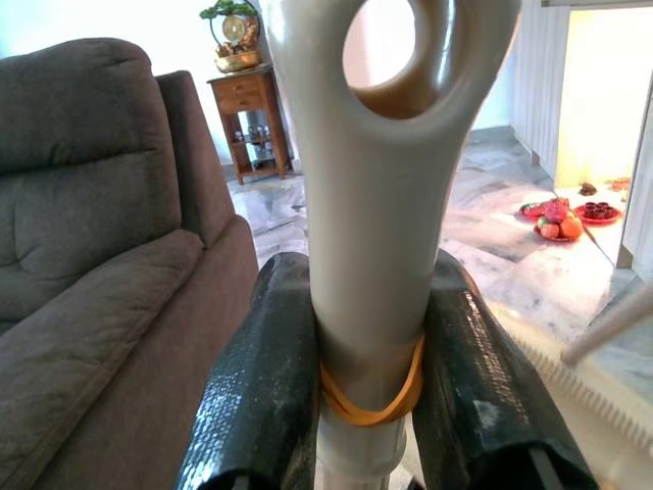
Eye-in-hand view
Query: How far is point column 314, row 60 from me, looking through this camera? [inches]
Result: 2.7 inches
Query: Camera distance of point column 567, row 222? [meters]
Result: 1.529 meters
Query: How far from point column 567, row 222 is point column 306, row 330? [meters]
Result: 1.709 meters
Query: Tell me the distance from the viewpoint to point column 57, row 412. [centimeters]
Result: 50.3 centimeters
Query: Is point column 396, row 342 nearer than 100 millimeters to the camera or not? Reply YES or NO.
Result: YES
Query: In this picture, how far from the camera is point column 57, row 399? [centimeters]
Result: 51.2 centimeters
